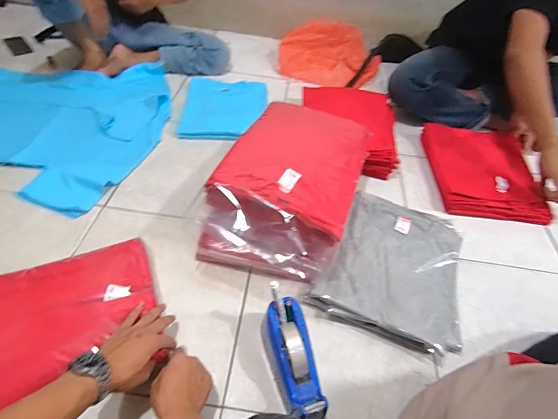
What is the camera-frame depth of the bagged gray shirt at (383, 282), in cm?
77.2
